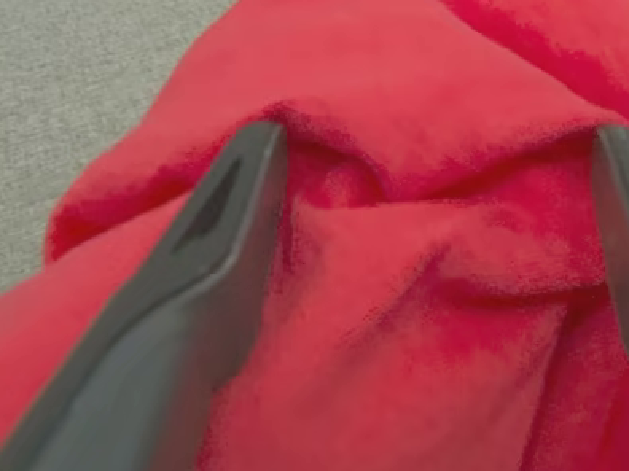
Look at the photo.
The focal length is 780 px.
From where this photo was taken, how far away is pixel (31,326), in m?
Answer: 0.102 m
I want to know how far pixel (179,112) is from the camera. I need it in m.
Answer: 0.119 m
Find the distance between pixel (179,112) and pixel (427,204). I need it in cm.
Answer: 4.2 cm
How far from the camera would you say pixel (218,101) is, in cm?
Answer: 11.7 cm
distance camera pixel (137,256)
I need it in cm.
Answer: 10.4 cm
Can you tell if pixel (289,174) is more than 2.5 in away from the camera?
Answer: yes
